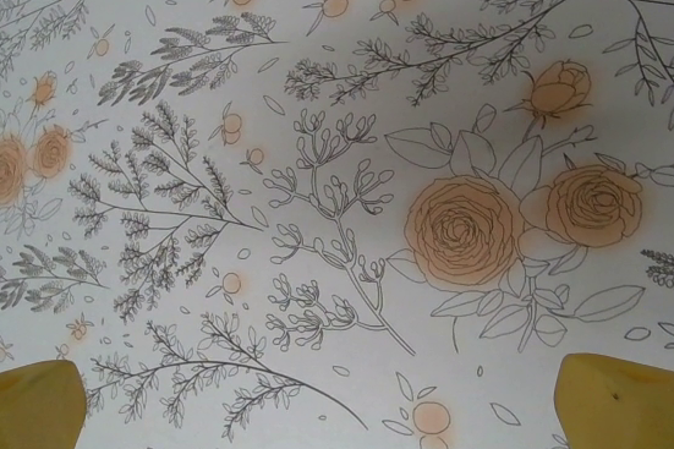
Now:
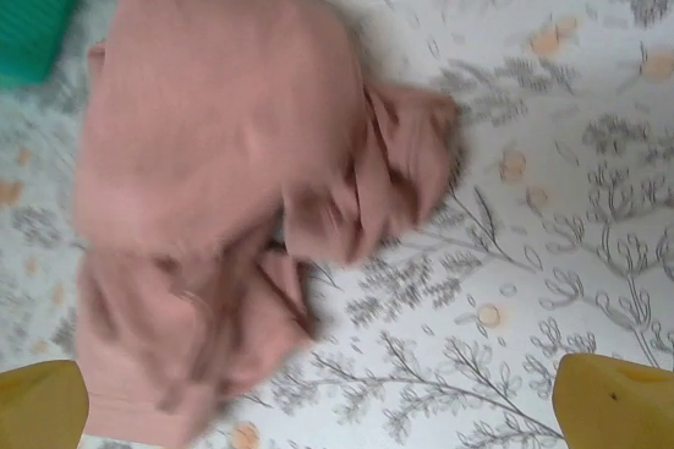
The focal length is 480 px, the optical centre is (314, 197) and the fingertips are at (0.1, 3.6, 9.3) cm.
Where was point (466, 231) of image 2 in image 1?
[202, 205]
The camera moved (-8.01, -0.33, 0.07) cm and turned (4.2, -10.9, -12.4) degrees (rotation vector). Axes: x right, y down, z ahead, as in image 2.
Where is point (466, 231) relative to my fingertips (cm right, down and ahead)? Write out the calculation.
Match in image 1: (202, 205)
Lens distortion: small
Without the rotation = (202, 205) rotated by (-4.2, 10.9, 12.4) degrees = (292, 225)
Parallax in x = 292 - 466 = -174 px
Pixels from centre = 292 - 314 = -22 px
Depth = (focal length × move right - pixels from centre × move ahead) / parallax = (480 × (-8.01) - (-22) × 0.07) / (-174) = (-3844.8 - (-1.54)) / (-174) = -3843.26 / (-174) = 22.1 cm
Right of the camera = (x - centre x) × depth / focal length = (466 - 314) × 22.1 / 480 = 7.0 cm
Down from the camera = (y - centre y) × depth / focal length = (231 - 197) × 22.1 / 480 = 1.6 cm
Offset = (right, down, depth) - fingertips = (7.0, 1.6, 22.1) - (0.1, 3.6, 9.3) = (6.9, -2.0, 12.8) cm
Between the fingers? no
